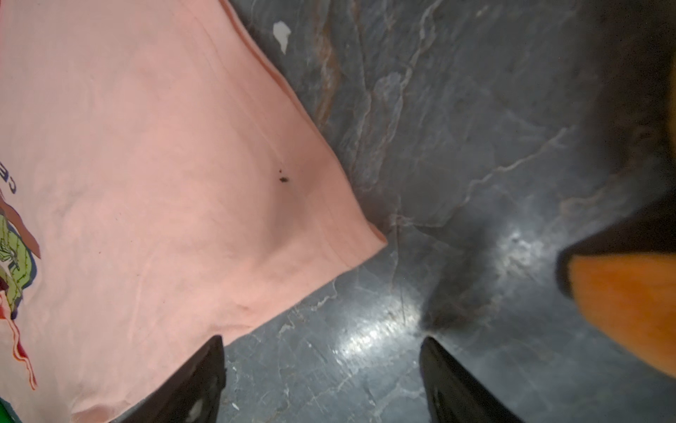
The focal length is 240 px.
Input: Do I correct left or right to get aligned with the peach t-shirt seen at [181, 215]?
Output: Left.
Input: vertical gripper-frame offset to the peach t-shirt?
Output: 0.9 inches up.
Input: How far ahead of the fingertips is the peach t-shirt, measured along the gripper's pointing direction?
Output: 2.5 inches.
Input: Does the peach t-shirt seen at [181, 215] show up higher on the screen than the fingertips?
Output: Yes.
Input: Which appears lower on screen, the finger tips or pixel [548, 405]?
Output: Pixel [548, 405].
